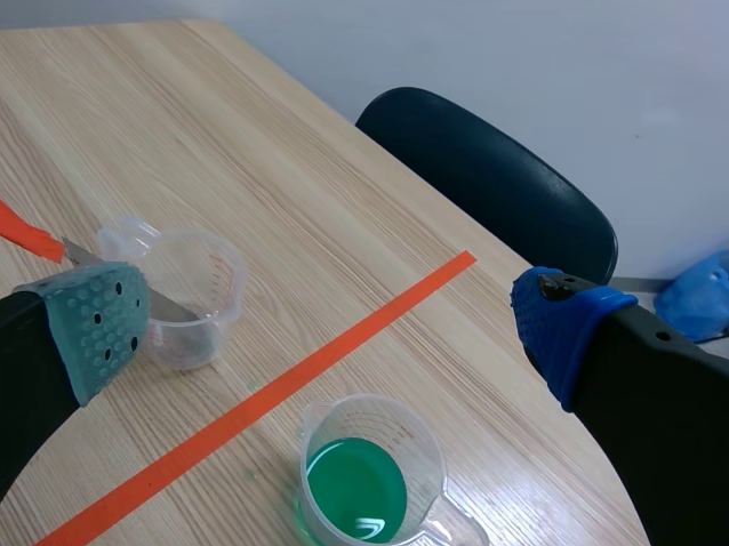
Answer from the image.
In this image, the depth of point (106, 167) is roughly 0.506 m.
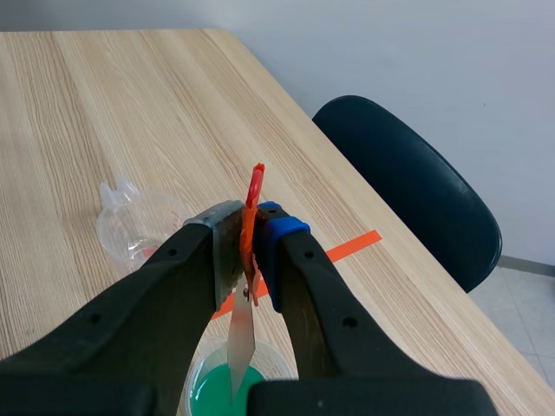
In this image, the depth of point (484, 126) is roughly 1.018 m.
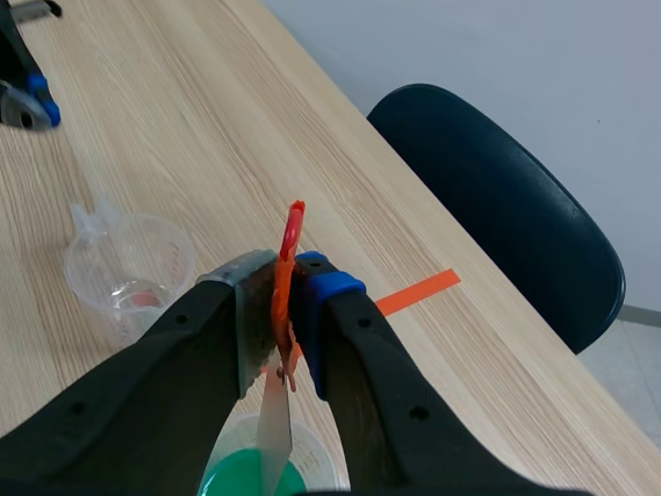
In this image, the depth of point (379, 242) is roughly 0.544 m.
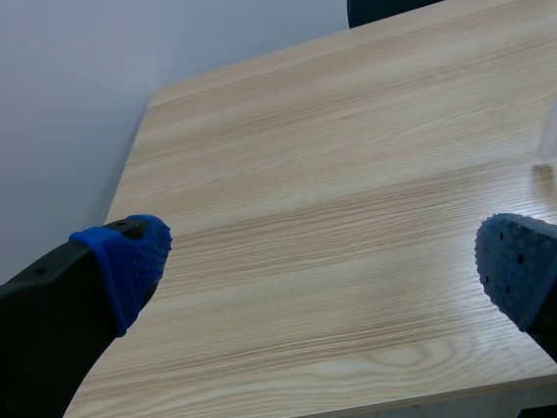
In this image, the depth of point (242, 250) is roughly 0.391 m.
